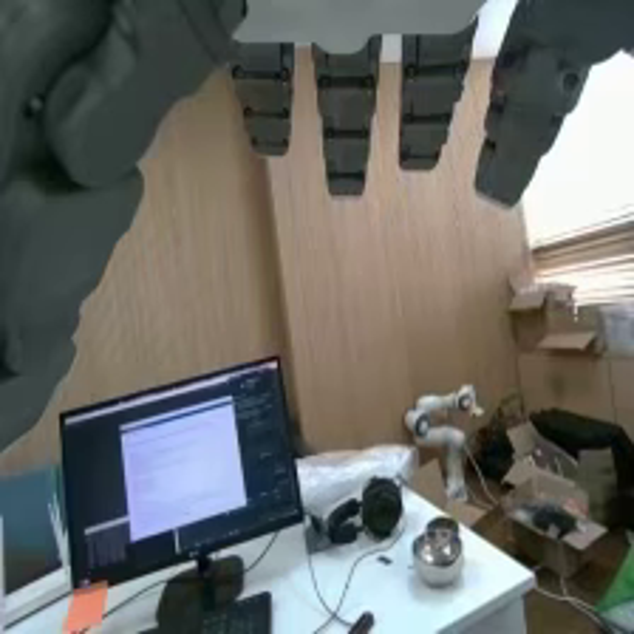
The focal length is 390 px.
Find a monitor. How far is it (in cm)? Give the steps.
Position in the image: (165, 476)
Edges: (67, 504), (289, 445)
Size in the image = sqrt((289 - 67)**2 + (504 - 445)**2) = 230 px
True size ~ 52.4 cm
Distance from the camera = focal length * true size / size in the image = 390 * 52.4 / 230 = 88.9 cm
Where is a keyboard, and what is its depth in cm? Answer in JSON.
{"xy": [253, 612], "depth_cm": 82.0}
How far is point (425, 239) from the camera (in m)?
3.055
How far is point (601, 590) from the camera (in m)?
1.777
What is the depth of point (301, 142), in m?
2.656
